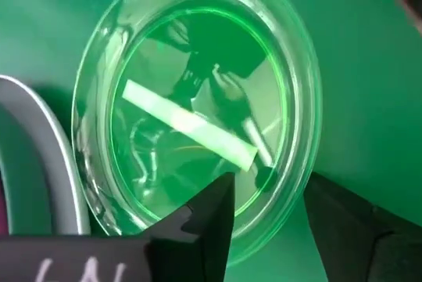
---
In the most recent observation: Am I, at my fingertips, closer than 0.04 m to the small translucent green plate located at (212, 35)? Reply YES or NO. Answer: NO
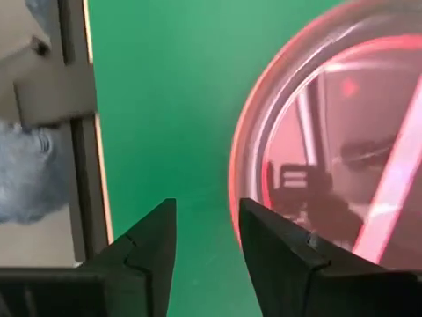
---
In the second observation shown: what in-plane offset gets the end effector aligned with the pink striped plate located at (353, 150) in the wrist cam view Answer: 0.075 m to the right, 0.011 m up
